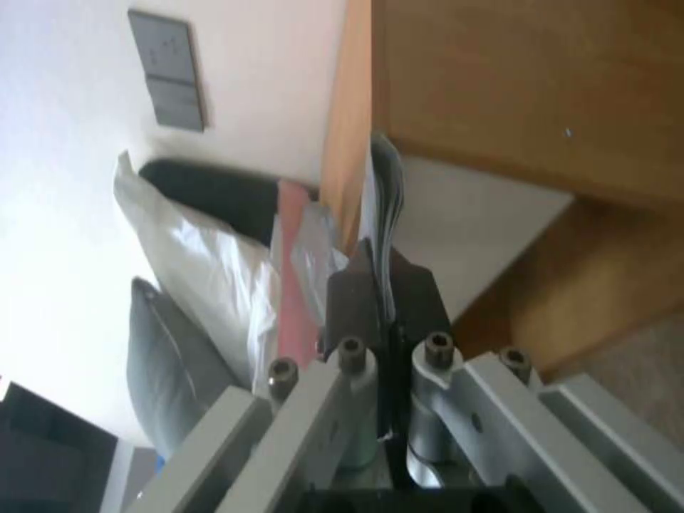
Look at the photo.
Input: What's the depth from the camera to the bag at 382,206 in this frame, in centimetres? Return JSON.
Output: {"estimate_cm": 12.8}
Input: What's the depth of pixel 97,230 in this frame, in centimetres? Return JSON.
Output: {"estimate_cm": 92.7}
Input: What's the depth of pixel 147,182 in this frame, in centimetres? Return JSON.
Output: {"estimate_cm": 71.7}
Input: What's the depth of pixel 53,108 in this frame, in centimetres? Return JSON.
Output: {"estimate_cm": 66.5}
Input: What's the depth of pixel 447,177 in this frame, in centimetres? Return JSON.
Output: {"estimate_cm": 25.5}
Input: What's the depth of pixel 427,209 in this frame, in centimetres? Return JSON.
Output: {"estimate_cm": 28.3}
